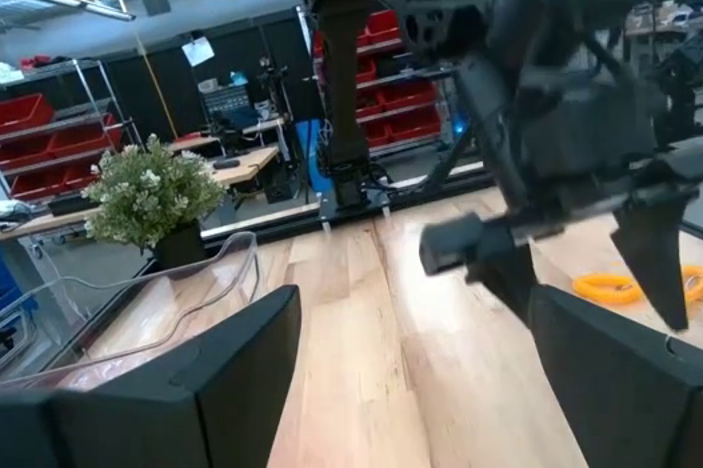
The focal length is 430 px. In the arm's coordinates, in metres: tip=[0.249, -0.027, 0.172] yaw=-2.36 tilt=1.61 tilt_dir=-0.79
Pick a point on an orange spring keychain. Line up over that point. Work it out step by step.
Orange spring keychain: pixel (608, 288)
Going straight down, the gripper lands: below the picture
Offset right in the picture ~ 0.179 m
Offset up in the picture ~ 0.282 m
Picture right, in the arm's axes = (cos(yaw), sin(yaw)) = (cos(-2.36), sin(-2.36)) = (-0.710, -0.704)
Picture up, in the arm's axes = (-sin(yaw), cos(yaw)) = (0.704, -0.710)
Move = offset right * picture right + offset up * picture up = 0.179 * (-0.710, -0.704) + 0.282 * (0.704, -0.710) = (0.071, -0.326) m
New position = tip + move = (0.249, -0.027) + (0.071, -0.326) = (0.320, -0.353) m
Distance to move = sqrt(0.071**2 + (-0.326)**2) = 0.334 m
Already lined up (within 0.02 m)? 0.334 >= 0.02, so no
